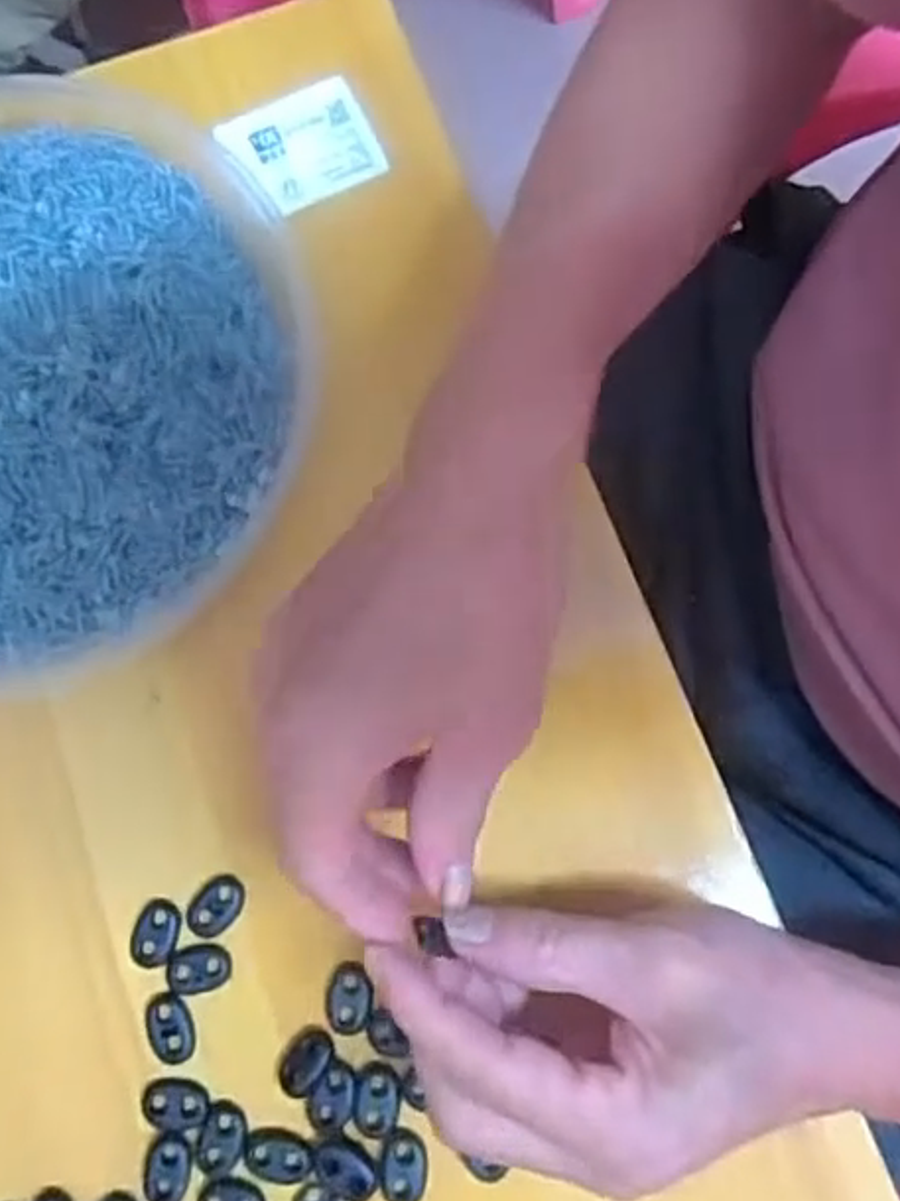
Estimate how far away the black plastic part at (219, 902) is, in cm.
37.9
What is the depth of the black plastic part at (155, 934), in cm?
37.7
